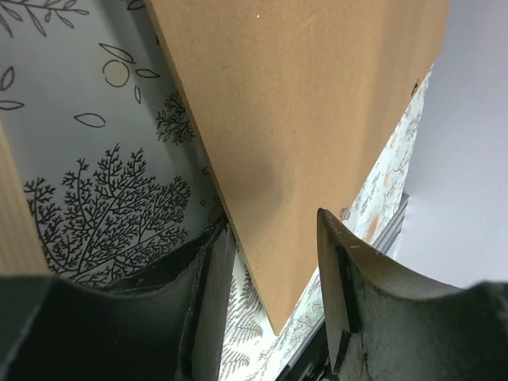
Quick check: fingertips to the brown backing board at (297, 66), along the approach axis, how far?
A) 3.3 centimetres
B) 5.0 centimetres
B

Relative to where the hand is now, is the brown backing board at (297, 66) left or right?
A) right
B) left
A

